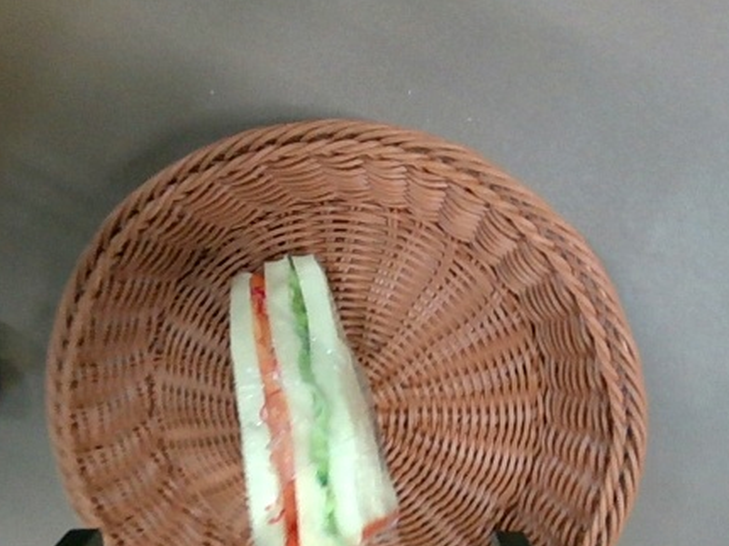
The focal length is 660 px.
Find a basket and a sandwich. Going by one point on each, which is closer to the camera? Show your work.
Basket: pixel (517, 372), depth ≈ 34.0 cm
Sandwich: pixel (300, 423), depth ≈ 27.6 cm
Comparison: 27.6 < 34.0
Closer: sandwich
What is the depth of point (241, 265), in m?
0.347
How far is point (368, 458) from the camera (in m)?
0.276
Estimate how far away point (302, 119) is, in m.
0.342
